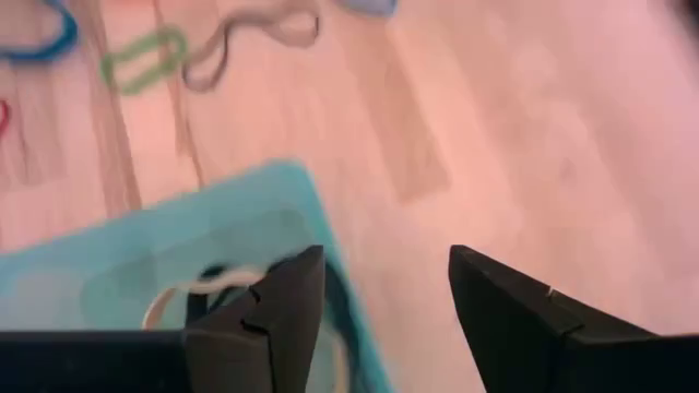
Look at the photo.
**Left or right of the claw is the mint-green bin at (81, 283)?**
I'm going with left.

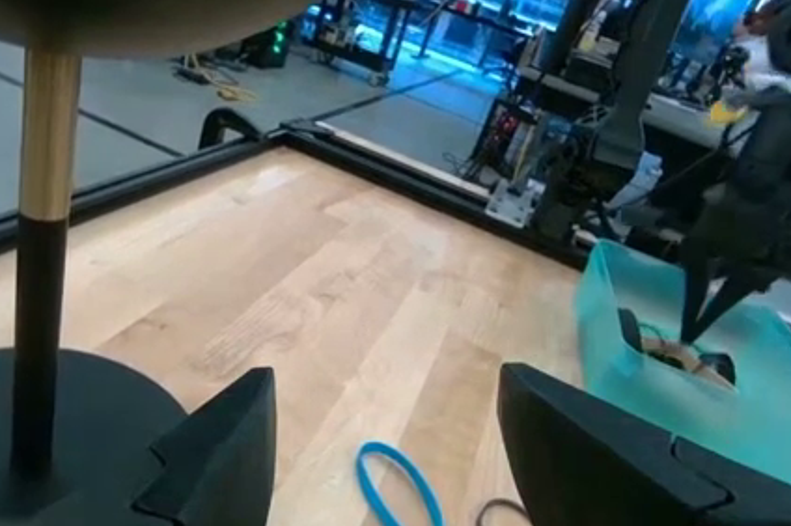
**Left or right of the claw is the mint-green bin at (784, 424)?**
I'm going with right.

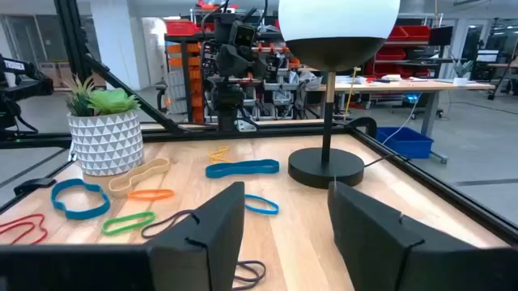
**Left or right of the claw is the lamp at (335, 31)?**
I'm going with right.

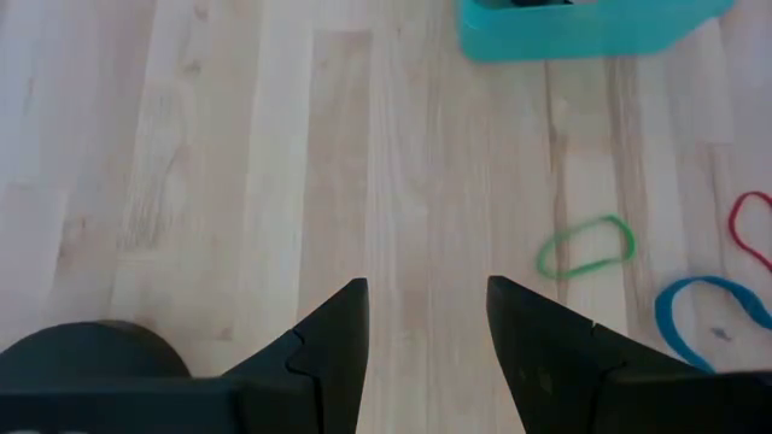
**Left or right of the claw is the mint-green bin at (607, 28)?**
I'm going with right.

